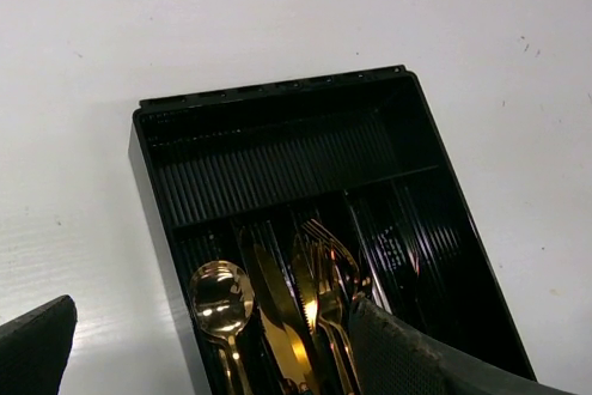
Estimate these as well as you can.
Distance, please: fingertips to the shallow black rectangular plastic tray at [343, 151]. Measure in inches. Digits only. 10.2
